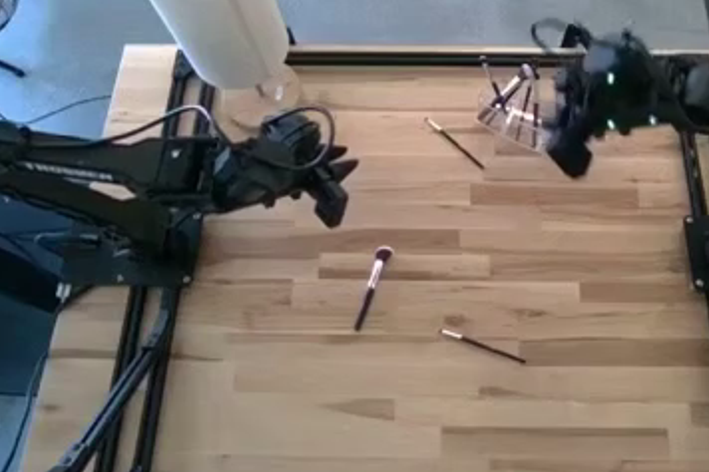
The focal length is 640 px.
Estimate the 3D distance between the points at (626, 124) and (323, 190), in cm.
39.0
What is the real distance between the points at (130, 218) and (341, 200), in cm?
33.6
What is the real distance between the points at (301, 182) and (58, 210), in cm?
31.9
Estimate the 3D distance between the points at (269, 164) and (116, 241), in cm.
35.0
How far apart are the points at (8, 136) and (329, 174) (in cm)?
35.4
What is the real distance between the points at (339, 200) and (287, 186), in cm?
7.3
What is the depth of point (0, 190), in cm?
74.5
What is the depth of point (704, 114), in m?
0.714
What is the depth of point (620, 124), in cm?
81.1
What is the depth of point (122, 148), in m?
0.709
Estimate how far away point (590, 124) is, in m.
0.840
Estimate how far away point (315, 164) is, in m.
0.880
